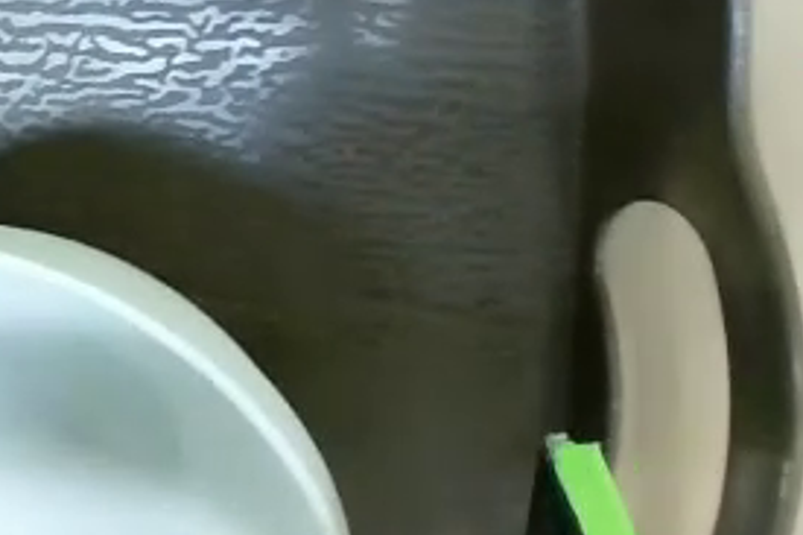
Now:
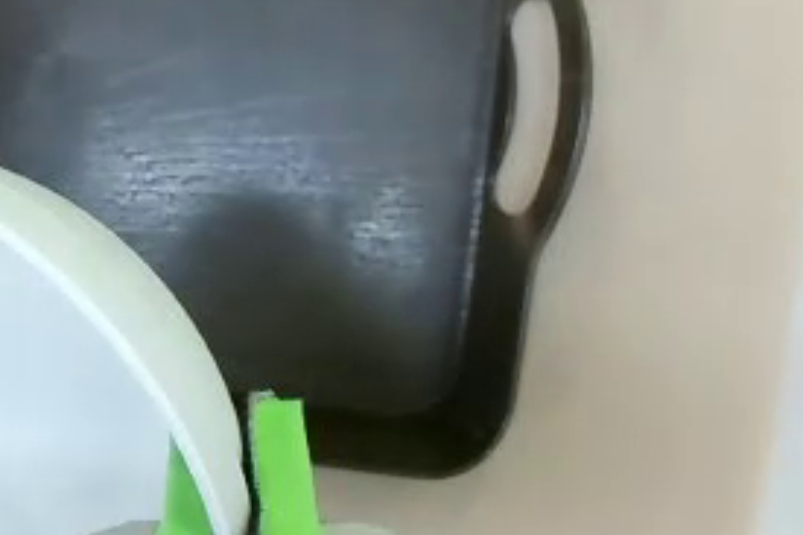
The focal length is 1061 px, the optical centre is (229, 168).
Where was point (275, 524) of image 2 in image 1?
on the gripper
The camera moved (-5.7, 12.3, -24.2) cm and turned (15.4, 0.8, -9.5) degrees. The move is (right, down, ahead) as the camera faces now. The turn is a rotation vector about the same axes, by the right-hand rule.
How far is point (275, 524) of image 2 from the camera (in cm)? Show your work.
In image 1: it moves with the camera, so can't triangulate
Depth ≈ 13.1 cm
